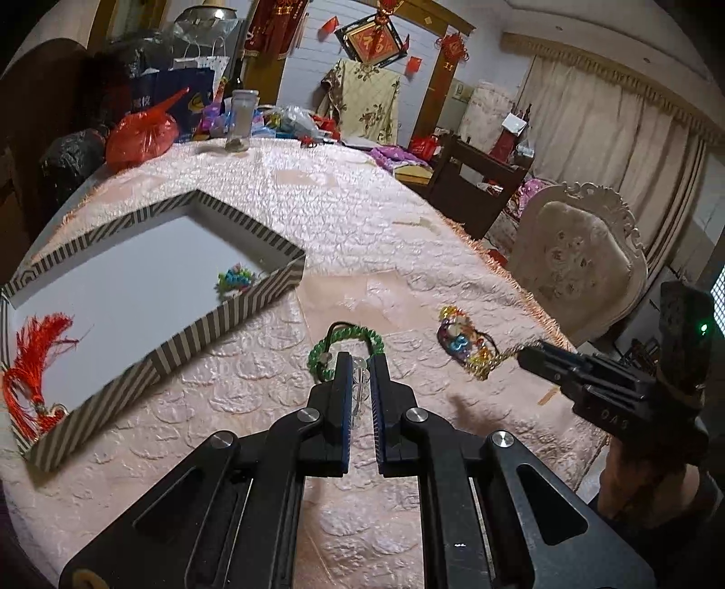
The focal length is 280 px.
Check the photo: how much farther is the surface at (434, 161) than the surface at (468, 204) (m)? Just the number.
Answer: 2.118
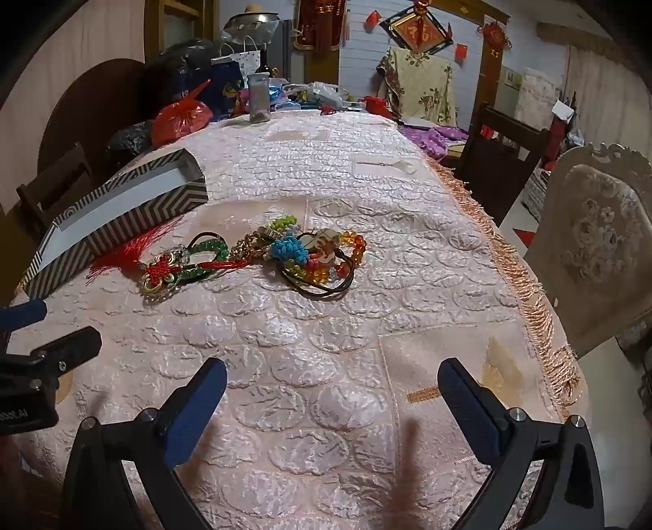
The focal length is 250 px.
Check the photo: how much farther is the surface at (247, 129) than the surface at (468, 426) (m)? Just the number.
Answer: 0.516
